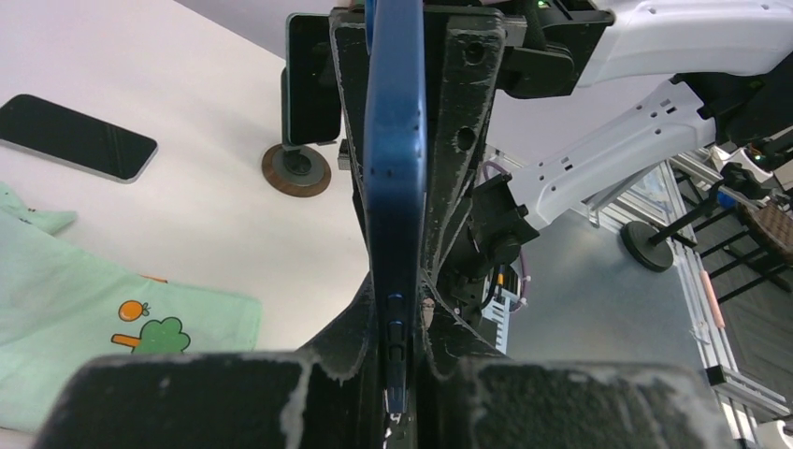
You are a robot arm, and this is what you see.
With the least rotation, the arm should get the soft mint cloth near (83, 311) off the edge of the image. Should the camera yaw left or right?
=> right
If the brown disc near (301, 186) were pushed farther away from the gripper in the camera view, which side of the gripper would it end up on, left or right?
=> left
